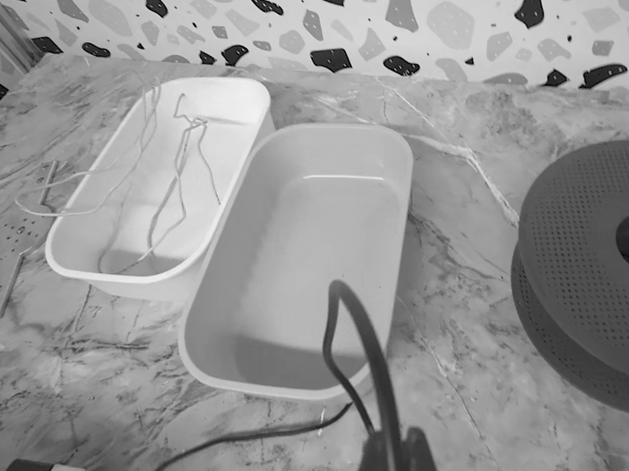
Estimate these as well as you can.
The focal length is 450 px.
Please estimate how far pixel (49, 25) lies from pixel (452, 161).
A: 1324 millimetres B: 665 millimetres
B
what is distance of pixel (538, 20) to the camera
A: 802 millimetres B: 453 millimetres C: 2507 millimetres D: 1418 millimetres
B
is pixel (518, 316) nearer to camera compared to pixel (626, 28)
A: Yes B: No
A
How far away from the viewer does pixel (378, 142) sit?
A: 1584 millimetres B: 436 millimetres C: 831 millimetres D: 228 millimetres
B
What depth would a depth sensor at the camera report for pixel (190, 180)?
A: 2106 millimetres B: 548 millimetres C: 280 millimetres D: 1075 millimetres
B
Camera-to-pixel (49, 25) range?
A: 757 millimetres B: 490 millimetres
A
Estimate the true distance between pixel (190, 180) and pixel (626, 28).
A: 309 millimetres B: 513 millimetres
B
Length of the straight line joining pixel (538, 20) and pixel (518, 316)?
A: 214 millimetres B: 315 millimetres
B
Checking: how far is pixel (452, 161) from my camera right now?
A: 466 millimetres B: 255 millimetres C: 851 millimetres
A
